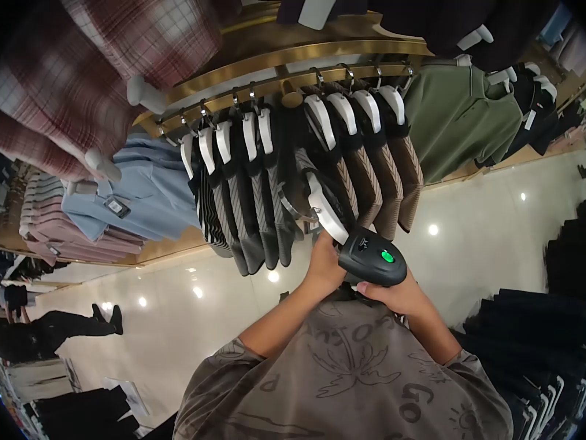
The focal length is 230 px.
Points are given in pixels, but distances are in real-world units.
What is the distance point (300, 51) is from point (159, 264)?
5.713ft

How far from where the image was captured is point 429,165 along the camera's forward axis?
0.839m

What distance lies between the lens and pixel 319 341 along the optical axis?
0.305 m

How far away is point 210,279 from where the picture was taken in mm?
1604

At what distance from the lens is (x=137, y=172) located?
45.1 cm

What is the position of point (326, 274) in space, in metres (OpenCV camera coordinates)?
(0.050, 0.082, 0.330)

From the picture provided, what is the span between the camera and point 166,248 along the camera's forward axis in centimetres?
148.0

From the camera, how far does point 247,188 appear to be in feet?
1.696

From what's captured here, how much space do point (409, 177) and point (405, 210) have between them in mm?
116

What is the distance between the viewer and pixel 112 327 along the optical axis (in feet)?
4.886

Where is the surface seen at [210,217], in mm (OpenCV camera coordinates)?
(-212, -6, 548)

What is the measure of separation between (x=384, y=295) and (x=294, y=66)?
0.727 meters

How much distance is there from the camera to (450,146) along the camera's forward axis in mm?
672

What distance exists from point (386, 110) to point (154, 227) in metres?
1.002

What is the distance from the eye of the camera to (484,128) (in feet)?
1.662

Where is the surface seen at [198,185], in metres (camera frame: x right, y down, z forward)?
(-0.234, -0.086, 0.517)
